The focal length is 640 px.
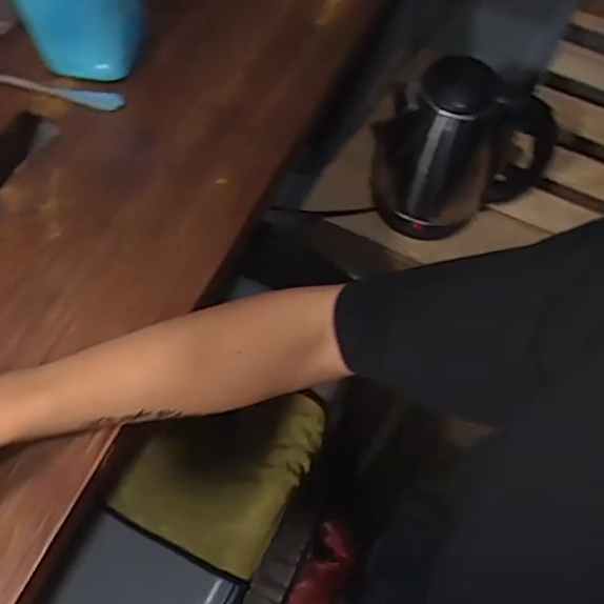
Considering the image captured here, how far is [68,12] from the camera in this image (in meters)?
0.52

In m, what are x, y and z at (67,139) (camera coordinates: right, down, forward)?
(-0.206, -0.143, 0.561)

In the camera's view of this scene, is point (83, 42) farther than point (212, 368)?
Yes

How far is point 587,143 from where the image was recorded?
2.746 ft

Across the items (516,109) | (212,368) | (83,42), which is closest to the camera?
(212,368)

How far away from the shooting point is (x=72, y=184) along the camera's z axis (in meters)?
0.54

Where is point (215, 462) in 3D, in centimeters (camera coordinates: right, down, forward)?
(-9.3, 17.2, 68.3)

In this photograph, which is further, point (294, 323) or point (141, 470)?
point (141, 470)

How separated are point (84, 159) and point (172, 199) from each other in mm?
100

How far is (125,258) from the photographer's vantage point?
1.631ft

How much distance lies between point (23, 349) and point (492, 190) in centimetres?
61.4

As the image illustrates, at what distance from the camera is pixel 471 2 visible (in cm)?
83.6

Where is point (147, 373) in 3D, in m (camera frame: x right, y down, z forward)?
(-0.092, 0.042, 0.380)

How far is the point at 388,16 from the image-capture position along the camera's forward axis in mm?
769

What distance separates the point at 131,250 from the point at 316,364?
7.51 inches

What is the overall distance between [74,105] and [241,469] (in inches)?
15.59

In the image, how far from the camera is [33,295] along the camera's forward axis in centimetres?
47.6

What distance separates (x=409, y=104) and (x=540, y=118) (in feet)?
0.61

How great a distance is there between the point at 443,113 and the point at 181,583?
0.57m

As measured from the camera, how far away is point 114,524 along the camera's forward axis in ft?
2.17

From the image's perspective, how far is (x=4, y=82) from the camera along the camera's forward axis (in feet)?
1.89

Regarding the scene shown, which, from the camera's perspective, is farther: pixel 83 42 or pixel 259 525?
pixel 259 525

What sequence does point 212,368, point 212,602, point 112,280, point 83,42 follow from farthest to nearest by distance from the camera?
1. point 212,602
2. point 83,42
3. point 112,280
4. point 212,368
